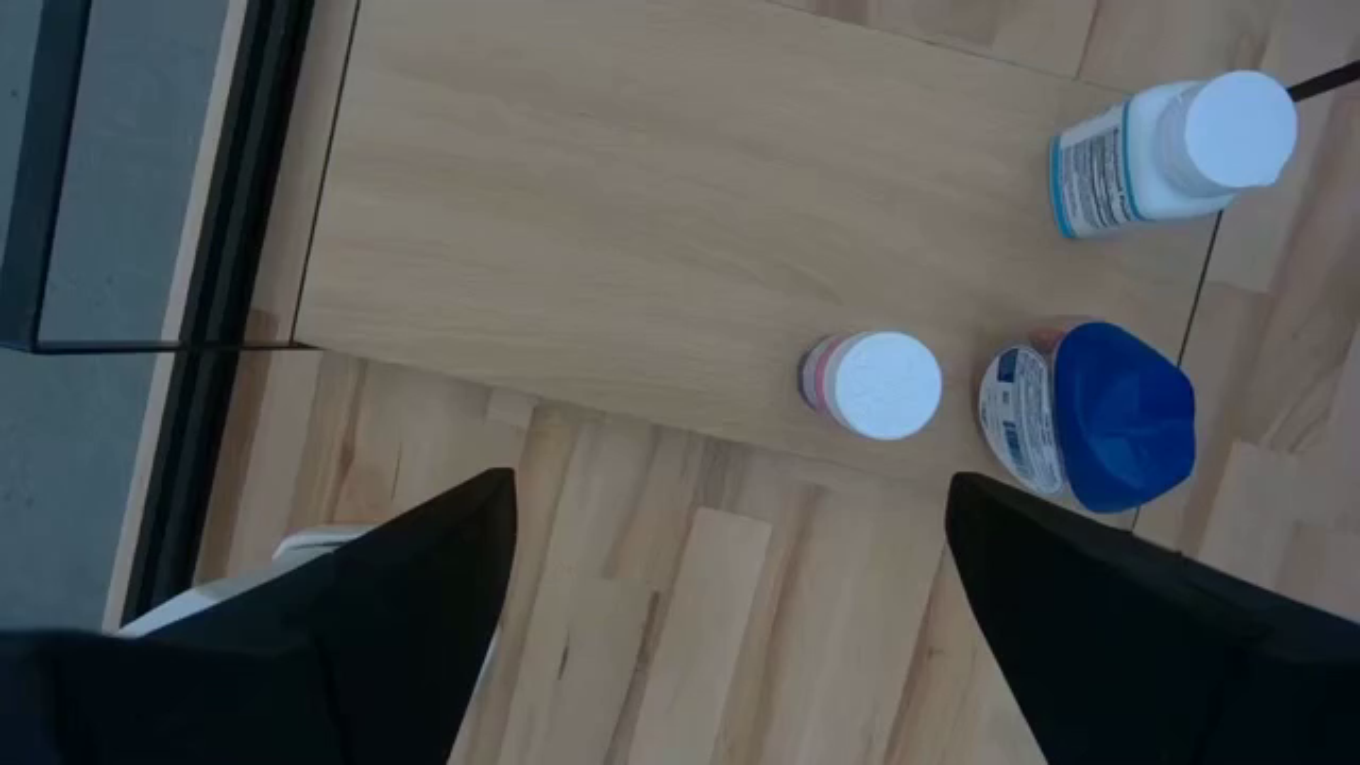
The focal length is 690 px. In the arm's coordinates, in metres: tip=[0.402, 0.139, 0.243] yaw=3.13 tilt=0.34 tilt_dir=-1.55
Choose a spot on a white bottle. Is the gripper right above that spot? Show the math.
White bottle: at (1159, 160)
Where the gripper would land: (714, 427)
Gap right in the picture ≈ 0.158 m
Gap up in the picture ≈ 0.100 m
Picture right, in the arm's axes = (cos(yaw), sin(yaw)) = (cos(3.13), sin(3.13)) = (-1.000, 0.012)
Picture up, in the arm's axes = (-sin(yaw), cos(yaw)) = (-0.012, -1.000)
Move = gap right * picture right + gap up * picture up = 0.158 * (-1.000, 0.012) + 0.100 * (-0.012, -1.000) = (-0.159, -0.098) m
New position = tip + move = (0.402, 0.139) + (-0.159, -0.098) = (0.243, 0.041) m
Distance to move = sqrt((-0.159)^2 + (-0.098)^2) = 0.187 m
Lined up (within 0.02 m)? 0.187 >= 0.02, so no
